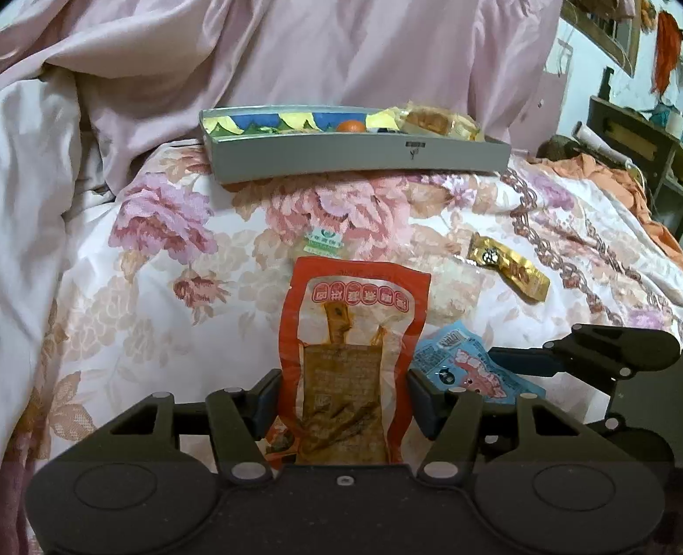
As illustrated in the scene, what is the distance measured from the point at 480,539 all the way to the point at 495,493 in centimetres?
1.1

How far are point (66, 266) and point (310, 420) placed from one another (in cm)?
26.1

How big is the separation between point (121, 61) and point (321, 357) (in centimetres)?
35.2

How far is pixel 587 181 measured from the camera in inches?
23.72

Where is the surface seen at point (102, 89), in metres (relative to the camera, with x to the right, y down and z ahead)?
(-0.264, -0.214, 0.245)

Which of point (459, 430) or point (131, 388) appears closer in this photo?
point (459, 430)

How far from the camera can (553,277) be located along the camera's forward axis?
331 mm

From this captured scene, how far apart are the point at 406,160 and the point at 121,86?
1.107ft

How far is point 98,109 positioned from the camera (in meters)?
0.254

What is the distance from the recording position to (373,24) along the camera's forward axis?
1.534 feet

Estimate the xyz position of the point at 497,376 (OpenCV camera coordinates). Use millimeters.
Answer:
(102, 63, 189)

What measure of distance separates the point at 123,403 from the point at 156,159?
259mm

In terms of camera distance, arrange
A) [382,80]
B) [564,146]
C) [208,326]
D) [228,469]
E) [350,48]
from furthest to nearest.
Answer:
[564,146] → [382,80] → [350,48] → [208,326] → [228,469]

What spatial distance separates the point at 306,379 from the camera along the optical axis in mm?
121

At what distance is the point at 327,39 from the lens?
0.482 m

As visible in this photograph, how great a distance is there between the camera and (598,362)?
5.58 inches

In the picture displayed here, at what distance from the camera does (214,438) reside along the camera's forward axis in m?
0.067

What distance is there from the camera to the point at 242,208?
11.46 inches

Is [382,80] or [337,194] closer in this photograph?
[337,194]

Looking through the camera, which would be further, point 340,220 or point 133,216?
point 340,220

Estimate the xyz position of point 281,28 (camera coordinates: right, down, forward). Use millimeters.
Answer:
(-108, -448, 454)

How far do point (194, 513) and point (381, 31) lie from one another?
67.0cm

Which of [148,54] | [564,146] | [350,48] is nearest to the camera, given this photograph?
[148,54]
